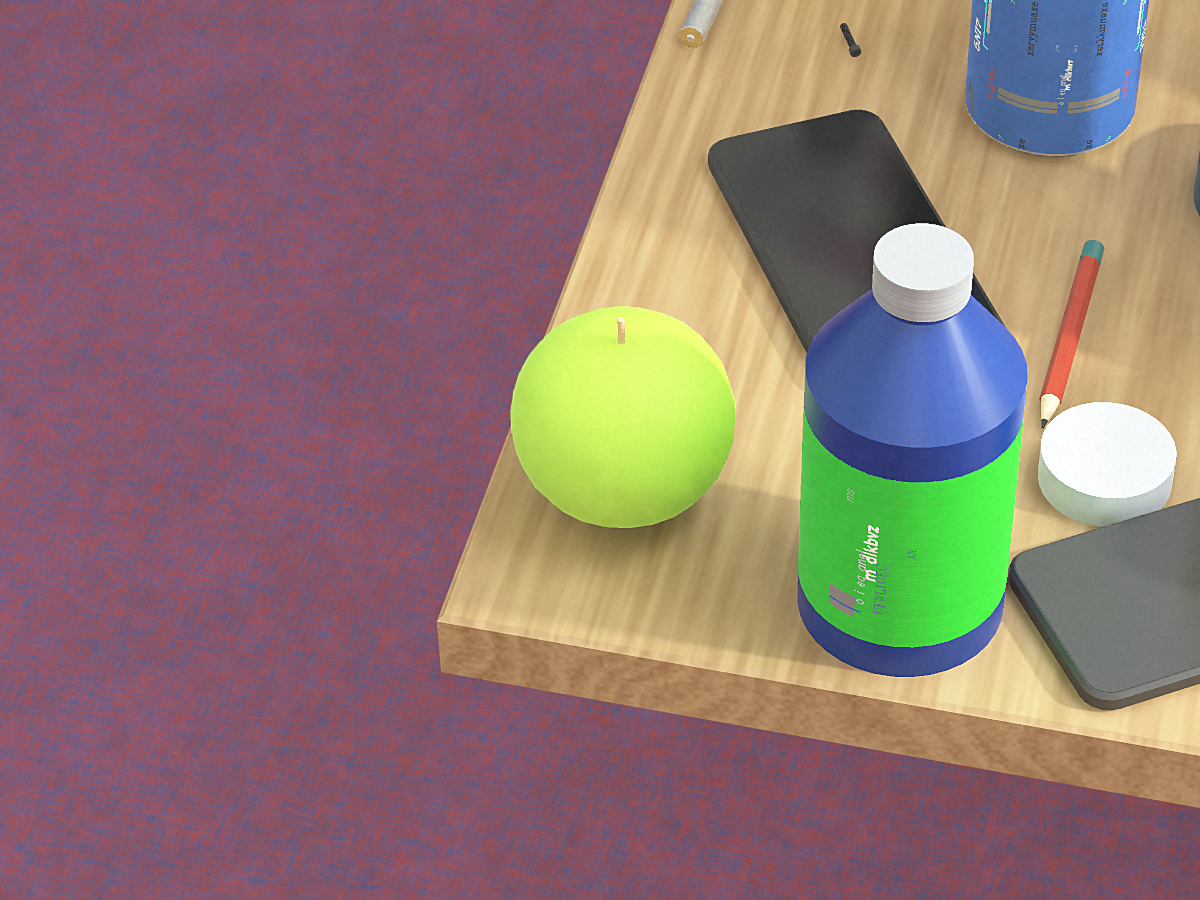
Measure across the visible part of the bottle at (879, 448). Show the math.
Physical span ≈ 6.8 cm
Edge pixels: (802, 445), (1019, 454)
Span in the image = √((1019 − 802)² + (454 − 445)²) = 217 px
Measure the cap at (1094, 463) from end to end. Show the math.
Physical span ≈ 4.6 cm
Edge pixels: (1039, 457), (1173, 472)
Span in the image = √((1173 − 1039)² + (472 − 457)²) = 135 px
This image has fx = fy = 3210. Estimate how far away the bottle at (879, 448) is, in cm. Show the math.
Distance = focal length × physical span ÷ span in the image = 3210 × 6.8 ÷ 217 = 100.6 cm
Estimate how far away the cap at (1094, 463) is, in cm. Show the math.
Distance = focal length × physical span ÷ span in the image = 3210 × 4.6 ÷ 135 = 109.4 cm
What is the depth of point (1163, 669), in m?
1.041
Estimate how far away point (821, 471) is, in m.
1.007
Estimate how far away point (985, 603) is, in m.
1.042
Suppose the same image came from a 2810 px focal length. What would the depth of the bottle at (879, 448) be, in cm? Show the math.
Distance = focal length × physical span ÷ span in the image = 2810 × 6.8 ÷ 217 = 88.1 cm
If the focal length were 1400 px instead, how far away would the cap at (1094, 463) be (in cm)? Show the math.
Distance = focal length × physical span ÷ span in the image = 1400 × 4.6 ÷ 135 = 47.7 cm
